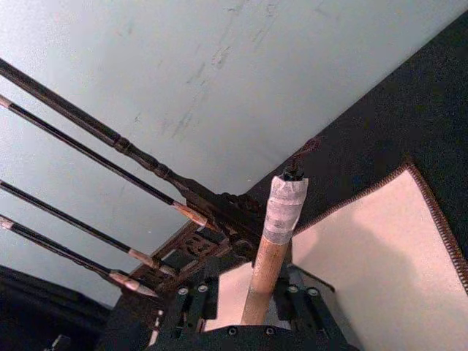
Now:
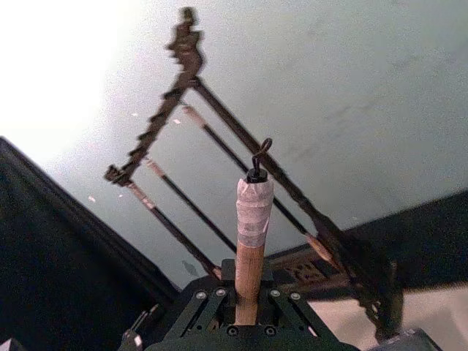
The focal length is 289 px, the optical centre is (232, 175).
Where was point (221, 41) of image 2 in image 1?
[43, 10]
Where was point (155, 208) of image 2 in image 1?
[14, 226]
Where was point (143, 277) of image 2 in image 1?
[63, 308]
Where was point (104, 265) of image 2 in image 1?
[8, 311]
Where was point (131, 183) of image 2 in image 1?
out of view
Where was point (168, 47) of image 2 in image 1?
out of view
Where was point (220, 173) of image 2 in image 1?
[103, 169]
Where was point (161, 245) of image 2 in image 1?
[73, 267]
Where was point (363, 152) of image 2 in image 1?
[233, 109]
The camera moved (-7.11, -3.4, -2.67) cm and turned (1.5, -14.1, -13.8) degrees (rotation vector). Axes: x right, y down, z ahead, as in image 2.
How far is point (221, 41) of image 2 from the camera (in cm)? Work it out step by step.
In image 1: (43, 10)
Lens distortion: small
Corrected for the turn = (43, 10) rotated by (-1.5, 14.1, 13.8) degrees = (170, 8)
Disparity in x = 170 - 221 = -51 px
Pixels from centre = 170 - 232 = -62 px
Depth = (focal length · move right - pixels from centre · move ahead) / disparity = (289 · (-7.11) - (-62) · (-2.67)) / (-51) = (-2054.79 - 165.54) / (-51) = -2220.33 / (-51) = 43.5 cm
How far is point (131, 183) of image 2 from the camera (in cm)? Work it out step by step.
In image 1: out of view, so can't triangulate
Depth by eye ≈ 46.1 cm
